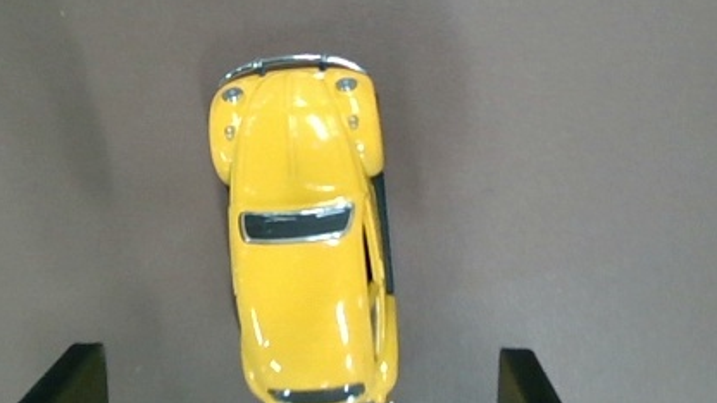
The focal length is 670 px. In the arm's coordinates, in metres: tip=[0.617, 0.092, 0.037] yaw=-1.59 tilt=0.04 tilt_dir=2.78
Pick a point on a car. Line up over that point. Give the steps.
Car: at (304, 264)
Where the gripper would land: (311, 344)
Gap right in the picture ≈ 0.000 m
Gap up in the picture ≈ 0.022 m
Picture right, in the arm's axes = (cos(yaw), sin(yaw)) = (cos(-1.59), sin(-1.59)) = (-0.019, -1.000)
Picture up, in the arm's axes = (-sin(yaw), cos(yaw)) = (1.000, -0.019)
Move = gap right × picture right + gap up × picture up = 0.000 × (-0.019, -1.000) + 0.022 × (1.000, -0.019) = (0.022, 0.000) m
Target = tip + move = (0.617, 0.092) + (0.022, 0.000) = (0.639, 0.092) m
Distance to move = √(0.022² + 0.000²) = 0.022 m
Lined up already (within 0.02 m)? 0.022 ≥ 0.02, so no
